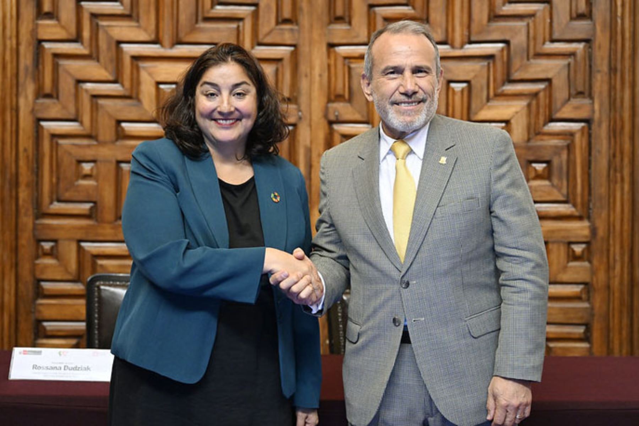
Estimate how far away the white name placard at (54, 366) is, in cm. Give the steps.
Edge pixels: (9, 363), (112, 366)
Actual size ≈ 30.5 cm
Apparent size = sqrt((112 - 9)^2 + (366 - 363)^2) = 103 px
Focal length ≈ 730 px
Depth = focal length * actual size / apparent size = 730 * 30.5 / 103 = 216.2 cm
